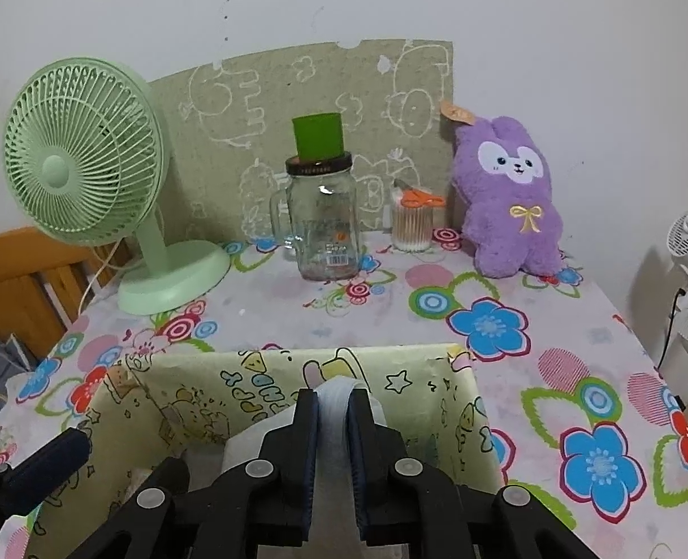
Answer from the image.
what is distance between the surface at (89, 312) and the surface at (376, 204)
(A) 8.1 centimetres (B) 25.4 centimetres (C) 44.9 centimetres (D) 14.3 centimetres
(C)

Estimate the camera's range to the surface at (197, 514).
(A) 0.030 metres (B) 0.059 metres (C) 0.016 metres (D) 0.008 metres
(B)

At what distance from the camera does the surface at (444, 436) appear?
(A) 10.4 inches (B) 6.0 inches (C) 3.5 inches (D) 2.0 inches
(B)

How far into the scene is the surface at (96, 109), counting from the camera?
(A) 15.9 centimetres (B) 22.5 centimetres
(B)

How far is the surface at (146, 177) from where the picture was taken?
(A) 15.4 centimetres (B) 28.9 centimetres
(B)

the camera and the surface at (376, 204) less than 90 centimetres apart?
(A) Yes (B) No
(A)

